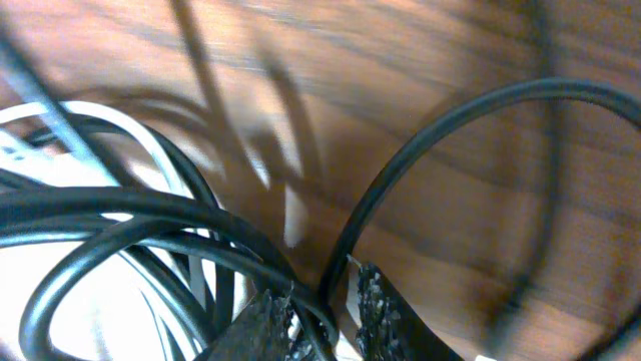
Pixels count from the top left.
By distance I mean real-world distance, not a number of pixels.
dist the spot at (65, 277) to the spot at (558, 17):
0.136m.
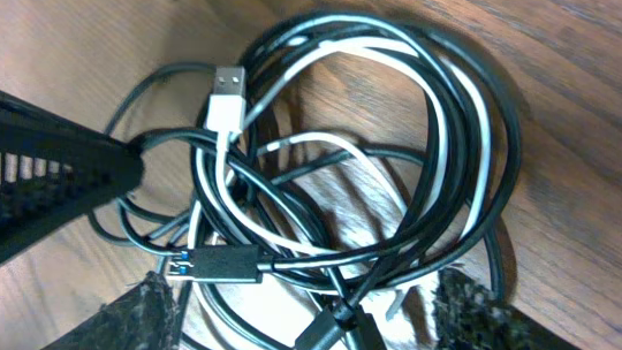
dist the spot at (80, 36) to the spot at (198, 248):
0.197m.
